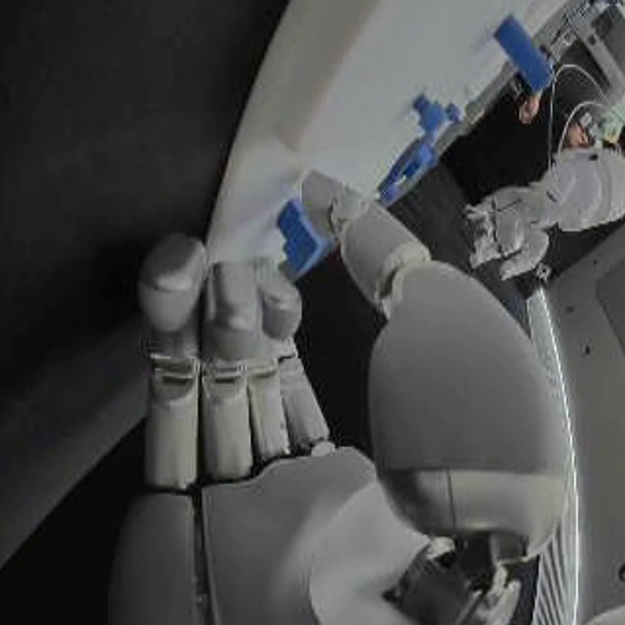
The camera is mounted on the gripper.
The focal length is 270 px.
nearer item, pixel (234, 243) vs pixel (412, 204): pixel (234, 243)
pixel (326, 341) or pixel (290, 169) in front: pixel (290, 169)
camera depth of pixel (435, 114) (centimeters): 9.2
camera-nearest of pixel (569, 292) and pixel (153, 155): pixel (153, 155)
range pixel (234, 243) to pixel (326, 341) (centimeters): 64.4
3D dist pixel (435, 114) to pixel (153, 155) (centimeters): 10.6
